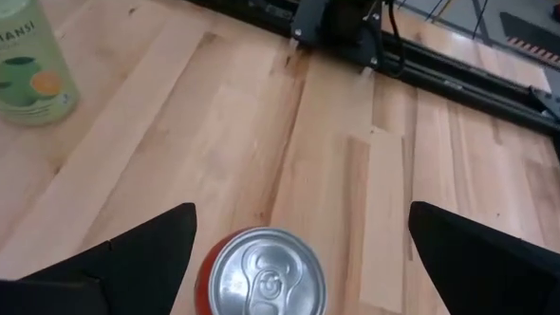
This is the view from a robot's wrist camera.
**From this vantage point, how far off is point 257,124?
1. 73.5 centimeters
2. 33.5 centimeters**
2.

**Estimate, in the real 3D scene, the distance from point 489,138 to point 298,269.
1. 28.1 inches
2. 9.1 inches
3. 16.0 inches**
3.

